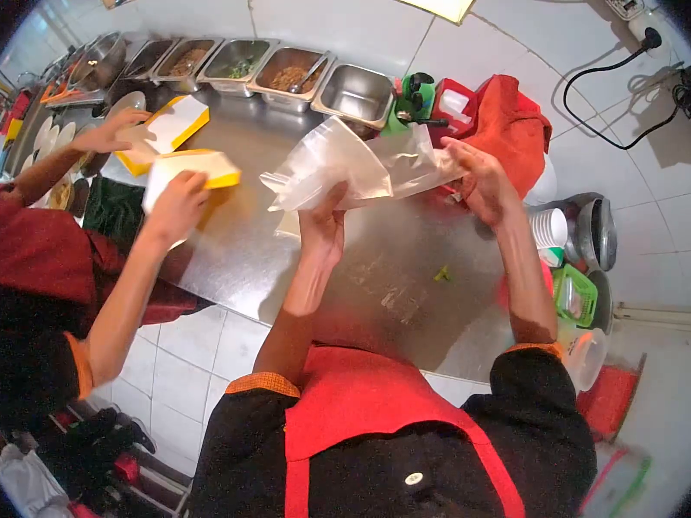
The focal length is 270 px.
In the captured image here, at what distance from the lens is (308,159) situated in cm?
32.2

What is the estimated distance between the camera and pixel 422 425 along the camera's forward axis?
0.195 meters

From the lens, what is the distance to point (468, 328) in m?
0.601

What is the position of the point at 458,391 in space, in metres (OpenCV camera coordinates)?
(0.786, 0.913, 1.551)

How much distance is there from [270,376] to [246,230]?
0.329m

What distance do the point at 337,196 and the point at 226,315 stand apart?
1.261 metres

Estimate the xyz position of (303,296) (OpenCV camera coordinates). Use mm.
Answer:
(-57, 51, 362)

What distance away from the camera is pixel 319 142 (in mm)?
314

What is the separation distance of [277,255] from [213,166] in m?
0.232

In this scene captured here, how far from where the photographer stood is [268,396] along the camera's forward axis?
0.322 m

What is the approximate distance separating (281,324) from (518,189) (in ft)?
1.625

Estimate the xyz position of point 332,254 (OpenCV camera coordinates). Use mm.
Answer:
(-18, -6, 366)

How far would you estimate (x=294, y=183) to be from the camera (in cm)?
33.1

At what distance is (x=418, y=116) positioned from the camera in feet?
1.554

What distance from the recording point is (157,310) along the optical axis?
63.2 cm

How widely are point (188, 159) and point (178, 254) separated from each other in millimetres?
274

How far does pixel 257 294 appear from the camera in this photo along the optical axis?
1.780 feet
